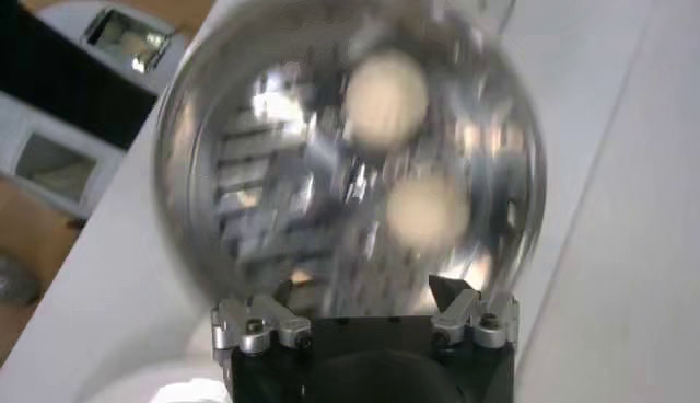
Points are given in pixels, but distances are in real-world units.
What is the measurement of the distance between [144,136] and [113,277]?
0.18m

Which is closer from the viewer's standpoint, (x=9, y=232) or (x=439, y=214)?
(x=439, y=214)

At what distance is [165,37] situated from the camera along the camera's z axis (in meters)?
1.04

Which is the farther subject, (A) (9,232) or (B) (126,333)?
(A) (9,232)

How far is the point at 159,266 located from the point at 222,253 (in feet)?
0.61

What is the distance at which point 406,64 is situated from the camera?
0.32 metres

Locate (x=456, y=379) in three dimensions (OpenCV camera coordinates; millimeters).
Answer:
(38, 62, 129)

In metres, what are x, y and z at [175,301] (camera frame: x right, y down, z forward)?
(-0.220, 0.116, 0.445)

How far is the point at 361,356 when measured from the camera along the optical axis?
5.43 inches

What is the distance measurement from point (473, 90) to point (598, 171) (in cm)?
36.0

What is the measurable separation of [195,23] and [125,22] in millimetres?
284

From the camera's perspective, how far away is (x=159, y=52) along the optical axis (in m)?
1.03

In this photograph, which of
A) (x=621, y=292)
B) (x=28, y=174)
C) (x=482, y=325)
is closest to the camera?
(x=482, y=325)

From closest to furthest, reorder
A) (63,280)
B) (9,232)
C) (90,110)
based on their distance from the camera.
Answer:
(63,280) < (90,110) < (9,232)

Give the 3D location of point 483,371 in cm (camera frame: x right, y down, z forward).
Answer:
(4.9, 6.1, 13.3)

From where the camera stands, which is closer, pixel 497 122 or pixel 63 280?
pixel 497 122

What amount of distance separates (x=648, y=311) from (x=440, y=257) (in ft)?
1.43

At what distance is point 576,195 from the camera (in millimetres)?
539

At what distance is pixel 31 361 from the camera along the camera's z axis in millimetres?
418

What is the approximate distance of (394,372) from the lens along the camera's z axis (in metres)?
0.13

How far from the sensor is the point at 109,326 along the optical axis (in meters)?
0.43

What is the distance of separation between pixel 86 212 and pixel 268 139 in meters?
0.86

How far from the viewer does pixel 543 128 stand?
0.54m
